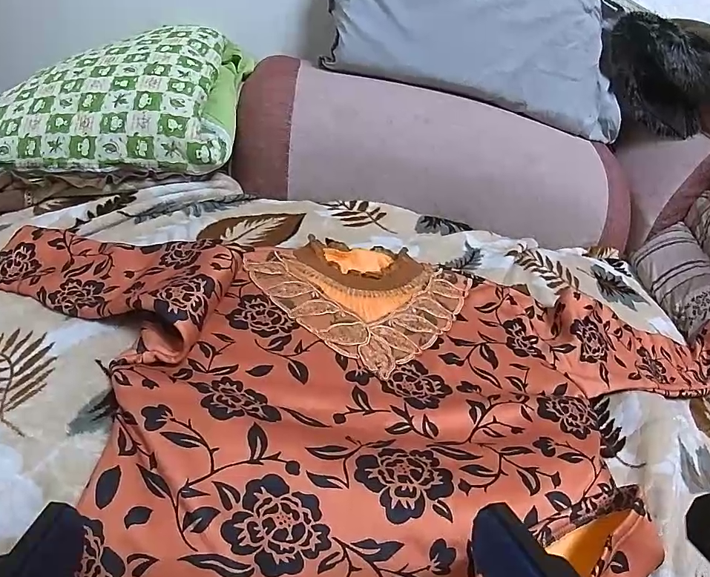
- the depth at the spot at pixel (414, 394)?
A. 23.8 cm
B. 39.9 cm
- B
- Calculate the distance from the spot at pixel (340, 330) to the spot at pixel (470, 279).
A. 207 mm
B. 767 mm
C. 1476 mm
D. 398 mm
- A
